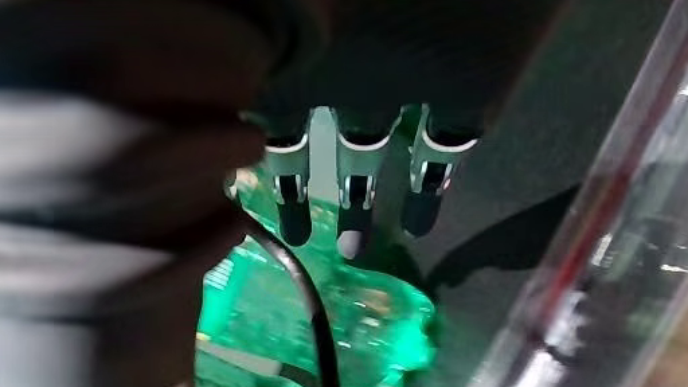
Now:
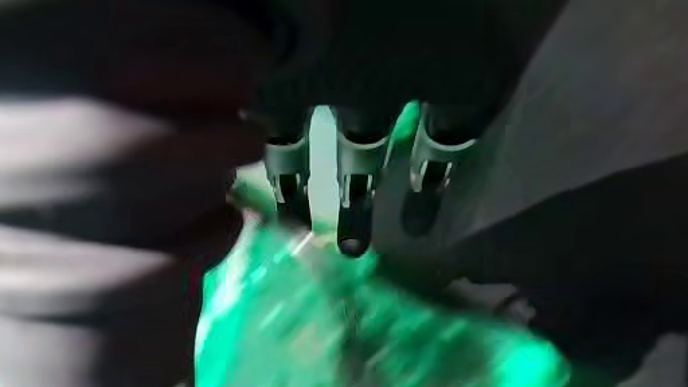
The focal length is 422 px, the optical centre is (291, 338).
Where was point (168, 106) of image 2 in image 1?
on the gripper
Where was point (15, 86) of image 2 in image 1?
on the gripper
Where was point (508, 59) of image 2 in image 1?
on the gripper
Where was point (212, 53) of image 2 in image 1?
on the gripper
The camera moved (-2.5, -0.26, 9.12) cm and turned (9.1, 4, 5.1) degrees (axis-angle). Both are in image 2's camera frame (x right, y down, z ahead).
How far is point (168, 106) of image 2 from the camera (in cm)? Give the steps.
Match in image 1: it moves with the camera, so can't triangulate
Estimated depth ≈ 4.4 cm
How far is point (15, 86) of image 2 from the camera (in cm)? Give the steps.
Match in image 1: it moves with the camera, so can't triangulate
Estimated depth ≈ 3.8 cm
